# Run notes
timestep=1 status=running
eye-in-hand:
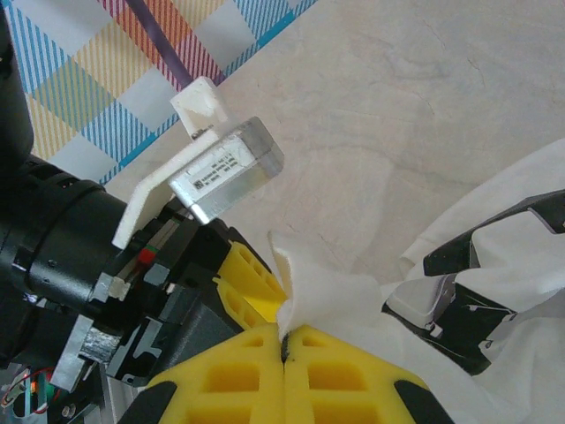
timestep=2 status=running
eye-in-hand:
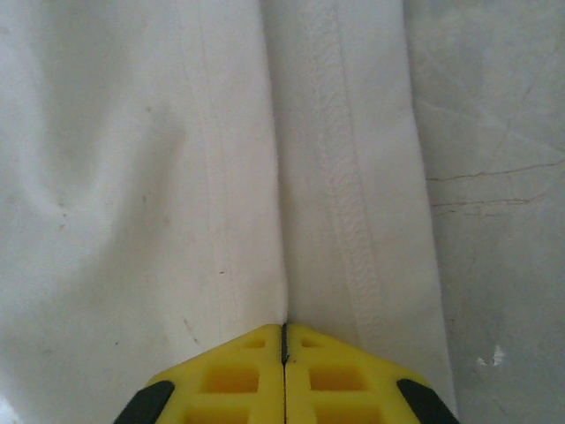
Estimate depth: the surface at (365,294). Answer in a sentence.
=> From the look of it, the surface at (365,294) is 8.2 cm from the camera.
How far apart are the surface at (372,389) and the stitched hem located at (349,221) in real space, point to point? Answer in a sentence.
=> A straight line from the surface at (372,389) to the stitched hem located at (349,221) would be 3.5 cm long.
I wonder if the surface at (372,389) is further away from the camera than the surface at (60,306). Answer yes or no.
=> no
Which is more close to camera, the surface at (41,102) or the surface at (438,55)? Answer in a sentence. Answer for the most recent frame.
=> Of the surface at (438,55) and the surface at (41,102), the one nearer the lens is the surface at (438,55).
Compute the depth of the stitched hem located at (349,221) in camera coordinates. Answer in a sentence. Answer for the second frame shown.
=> The camera is separated from the stitched hem located at (349,221) by 8.0 cm.
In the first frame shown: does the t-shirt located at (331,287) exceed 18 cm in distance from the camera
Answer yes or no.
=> no
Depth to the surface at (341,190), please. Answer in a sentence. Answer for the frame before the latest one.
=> The distance between the lens and the surface at (341,190) is 36.2 cm.
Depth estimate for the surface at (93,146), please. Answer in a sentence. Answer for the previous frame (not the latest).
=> Measured from the camera, the surface at (93,146) is 61.1 cm away.
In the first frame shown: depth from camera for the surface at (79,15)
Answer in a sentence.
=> The surface at (79,15) has a depth from the camera of 49.7 cm.
